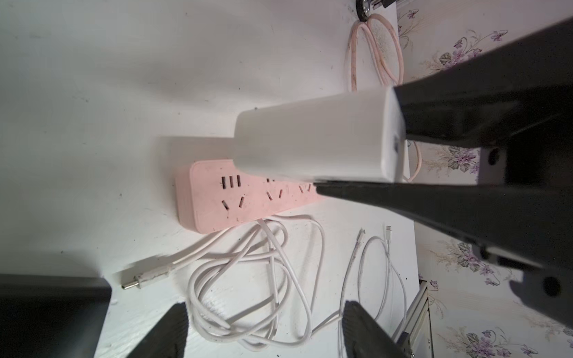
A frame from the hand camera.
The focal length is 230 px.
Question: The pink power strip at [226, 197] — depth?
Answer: 15.4 cm

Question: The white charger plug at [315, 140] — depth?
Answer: 7.6 cm

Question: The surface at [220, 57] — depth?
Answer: 19.0 cm

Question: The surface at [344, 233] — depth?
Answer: 33.3 cm

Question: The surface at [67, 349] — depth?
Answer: 8.9 cm

